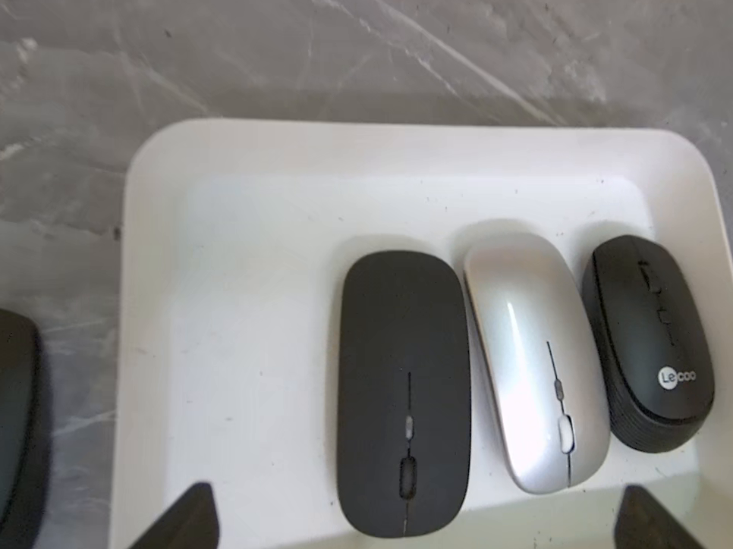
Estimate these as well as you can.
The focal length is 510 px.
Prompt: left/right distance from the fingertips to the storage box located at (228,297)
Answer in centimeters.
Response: left 8.1 cm

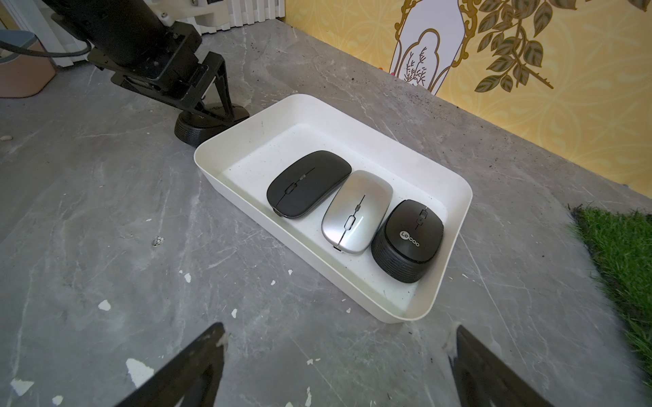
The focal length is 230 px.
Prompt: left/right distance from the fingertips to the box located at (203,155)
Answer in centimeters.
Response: left 14.4 cm

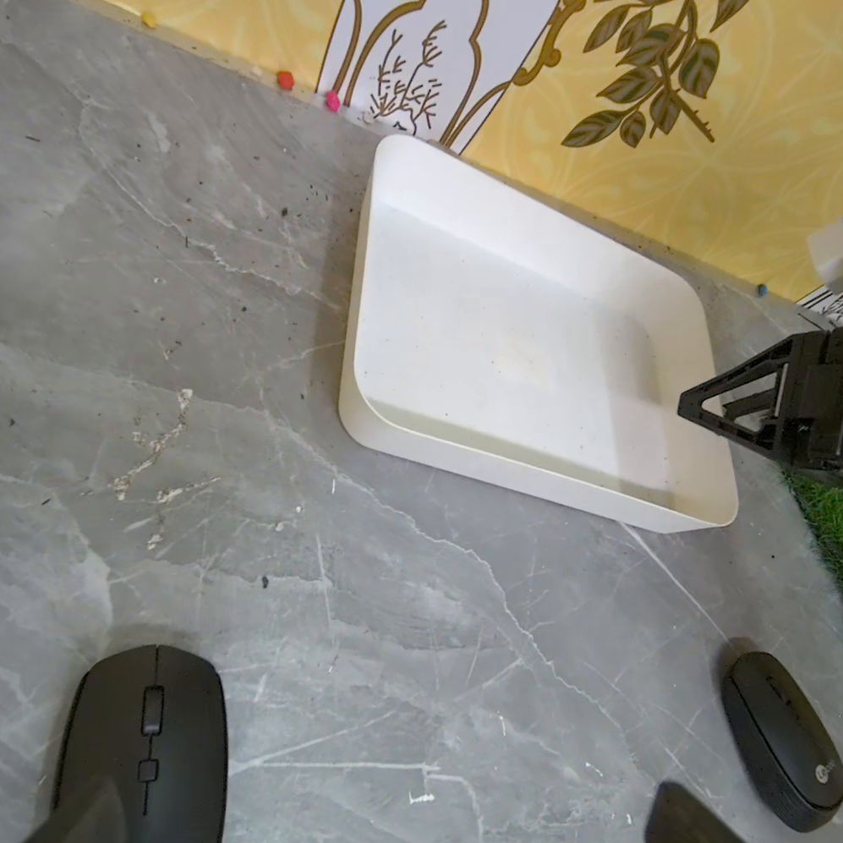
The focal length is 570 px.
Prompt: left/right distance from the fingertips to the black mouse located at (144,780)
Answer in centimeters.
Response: left 8.0 cm

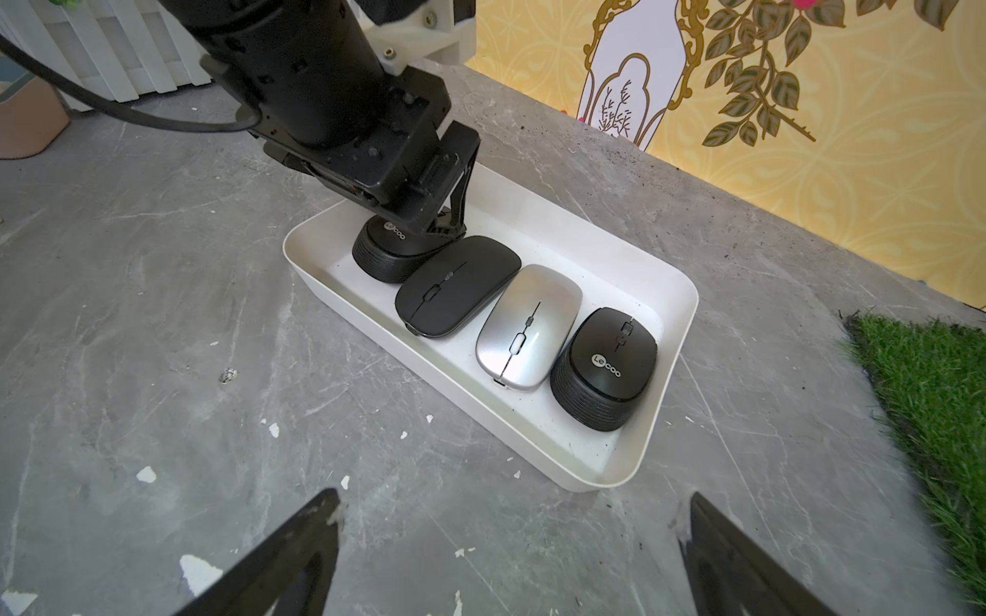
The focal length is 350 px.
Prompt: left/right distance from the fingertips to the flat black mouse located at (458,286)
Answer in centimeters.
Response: left 3.3 cm

